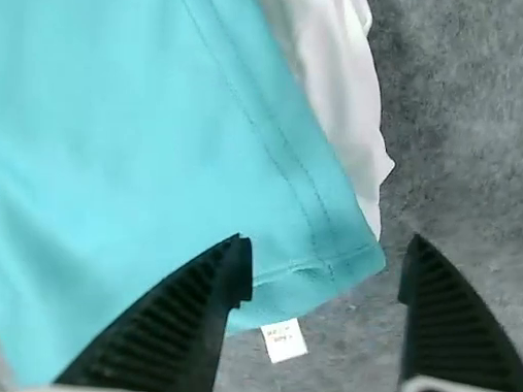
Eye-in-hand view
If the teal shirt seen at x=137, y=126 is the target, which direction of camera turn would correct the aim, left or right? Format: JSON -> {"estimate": "left"}
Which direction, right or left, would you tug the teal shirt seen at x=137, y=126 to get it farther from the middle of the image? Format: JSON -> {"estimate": "left"}
